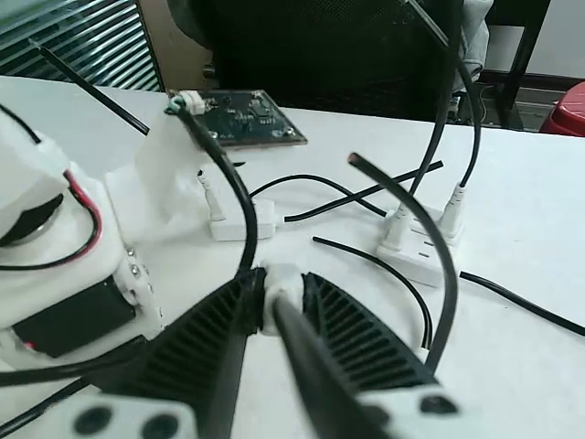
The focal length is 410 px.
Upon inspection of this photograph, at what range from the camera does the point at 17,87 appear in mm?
519

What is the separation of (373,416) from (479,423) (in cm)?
1.8

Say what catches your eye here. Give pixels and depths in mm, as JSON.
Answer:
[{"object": "small white plug", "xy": [281, 277], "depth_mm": 123}, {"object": "chair", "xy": [320, 47], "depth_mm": 548}]

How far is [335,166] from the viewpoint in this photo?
38.6 centimetres

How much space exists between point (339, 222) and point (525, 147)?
0.214 metres

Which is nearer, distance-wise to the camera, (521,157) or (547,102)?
(521,157)

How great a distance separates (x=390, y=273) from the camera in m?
0.294

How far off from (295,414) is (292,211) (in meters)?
0.163

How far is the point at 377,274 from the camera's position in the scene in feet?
0.963

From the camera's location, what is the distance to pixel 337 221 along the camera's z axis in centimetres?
33.3

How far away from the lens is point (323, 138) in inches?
16.56

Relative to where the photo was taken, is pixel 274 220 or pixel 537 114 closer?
pixel 274 220

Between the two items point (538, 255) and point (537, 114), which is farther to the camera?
point (537, 114)

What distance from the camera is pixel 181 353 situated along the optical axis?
91 mm

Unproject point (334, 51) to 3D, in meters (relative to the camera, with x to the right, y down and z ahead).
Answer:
(0.045, -0.225, 0.552)

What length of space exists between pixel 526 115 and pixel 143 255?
179.6 centimetres

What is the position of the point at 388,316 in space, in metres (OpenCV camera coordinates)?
(0.057, 0.063, 0.268)

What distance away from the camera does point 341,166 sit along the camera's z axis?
0.386 meters
